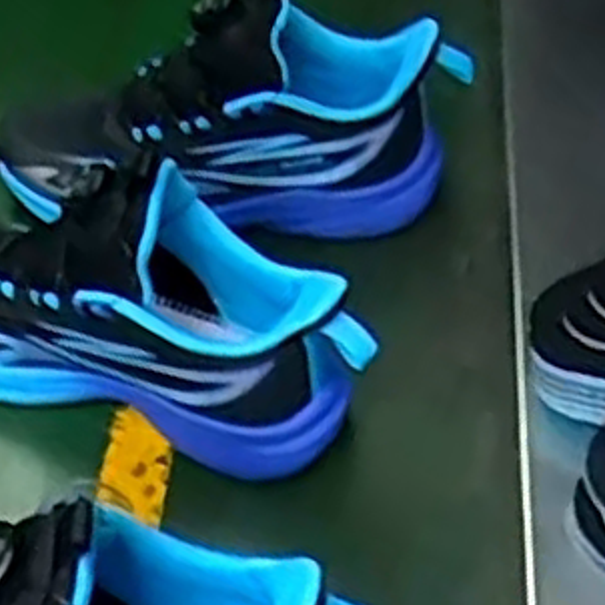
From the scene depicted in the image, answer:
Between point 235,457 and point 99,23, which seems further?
point 99,23

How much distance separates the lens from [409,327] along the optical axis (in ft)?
2.148

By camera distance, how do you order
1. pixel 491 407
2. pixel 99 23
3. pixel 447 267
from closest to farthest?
pixel 491 407 < pixel 447 267 < pixel 99 23

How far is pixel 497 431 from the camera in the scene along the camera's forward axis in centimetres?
62.2

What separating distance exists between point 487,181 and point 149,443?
0.258 metres

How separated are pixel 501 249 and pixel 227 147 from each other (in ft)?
0.530

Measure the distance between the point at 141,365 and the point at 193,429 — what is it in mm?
45

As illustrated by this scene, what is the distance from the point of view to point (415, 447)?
0.611 meters

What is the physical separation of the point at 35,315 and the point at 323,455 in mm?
152

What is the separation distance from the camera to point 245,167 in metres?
0.657

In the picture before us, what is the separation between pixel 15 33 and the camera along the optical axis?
159.0cm

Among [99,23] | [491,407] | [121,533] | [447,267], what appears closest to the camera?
[121,533]

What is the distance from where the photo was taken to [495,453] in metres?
0.615

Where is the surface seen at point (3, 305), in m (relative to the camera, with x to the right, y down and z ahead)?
(-0.141, 0.001, 0.577)

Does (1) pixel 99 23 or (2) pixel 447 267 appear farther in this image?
(1) pixel 99 23

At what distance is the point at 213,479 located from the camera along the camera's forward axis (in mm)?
593

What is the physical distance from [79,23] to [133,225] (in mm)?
1109

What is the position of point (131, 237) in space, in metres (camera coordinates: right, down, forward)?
(-0.072, -0.027, 0.514)

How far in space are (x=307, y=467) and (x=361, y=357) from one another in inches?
3.33

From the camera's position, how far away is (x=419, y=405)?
0.625m

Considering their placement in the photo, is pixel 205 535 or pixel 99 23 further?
pixel 99 23

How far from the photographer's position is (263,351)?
1.756 ft

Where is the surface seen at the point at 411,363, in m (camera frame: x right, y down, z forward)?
(0.055, 0.031, 0.639)
